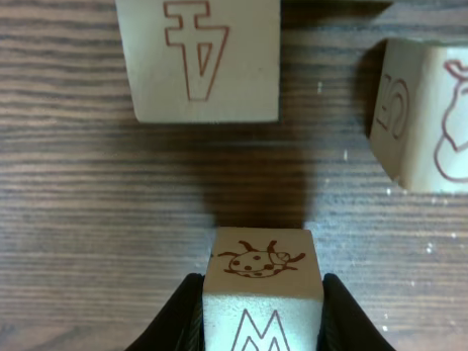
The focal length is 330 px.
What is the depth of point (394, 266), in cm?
12.0
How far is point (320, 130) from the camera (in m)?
0.099
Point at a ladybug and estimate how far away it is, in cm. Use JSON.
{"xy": [254, 264], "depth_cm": 9.1}
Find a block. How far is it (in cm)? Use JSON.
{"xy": [263, 284], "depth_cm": 8.4}
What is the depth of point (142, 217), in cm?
11.6
